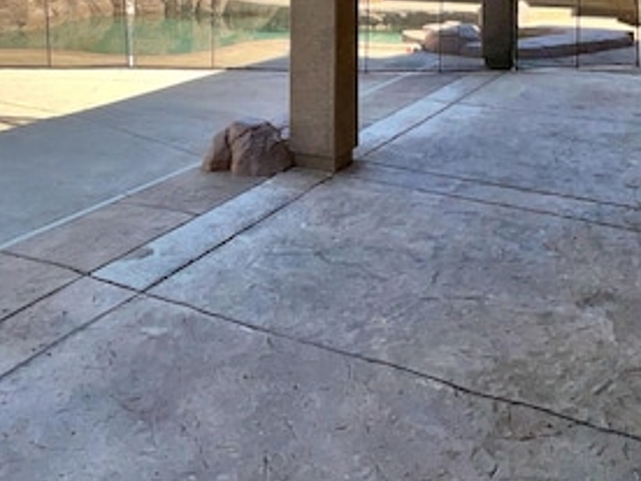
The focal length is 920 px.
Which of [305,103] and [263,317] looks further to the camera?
[305,103]

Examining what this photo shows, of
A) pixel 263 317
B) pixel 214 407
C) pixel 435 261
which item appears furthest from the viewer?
pixel 435 261

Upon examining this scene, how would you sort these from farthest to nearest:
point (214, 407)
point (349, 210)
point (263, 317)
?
point (349, 210), point (263, 317), point (214, 407)

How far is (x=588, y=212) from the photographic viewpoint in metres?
4.94

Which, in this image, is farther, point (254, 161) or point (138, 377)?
point (254, 161)

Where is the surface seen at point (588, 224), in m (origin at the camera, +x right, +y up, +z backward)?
(1.35, 0.09, -4.74)

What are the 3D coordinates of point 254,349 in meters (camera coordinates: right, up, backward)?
(-0.24, -0.38, -3.30)

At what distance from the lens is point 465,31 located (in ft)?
41.6

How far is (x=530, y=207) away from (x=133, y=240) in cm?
213

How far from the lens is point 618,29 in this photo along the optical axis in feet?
50.8

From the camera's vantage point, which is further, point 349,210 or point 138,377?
point 349,210

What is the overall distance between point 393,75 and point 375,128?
3.46m

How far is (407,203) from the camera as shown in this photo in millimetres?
5128

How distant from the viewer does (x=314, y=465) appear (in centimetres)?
261

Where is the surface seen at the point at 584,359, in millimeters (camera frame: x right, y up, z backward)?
(902, -397, -3276)

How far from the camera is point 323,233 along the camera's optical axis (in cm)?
461

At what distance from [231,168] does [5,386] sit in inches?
115

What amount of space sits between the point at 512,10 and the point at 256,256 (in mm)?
7294

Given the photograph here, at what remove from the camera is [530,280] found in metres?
4.01

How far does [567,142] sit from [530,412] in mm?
4052

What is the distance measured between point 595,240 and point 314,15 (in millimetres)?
2281

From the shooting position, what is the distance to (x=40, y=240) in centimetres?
446

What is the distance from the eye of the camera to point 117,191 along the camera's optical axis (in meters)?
5.40
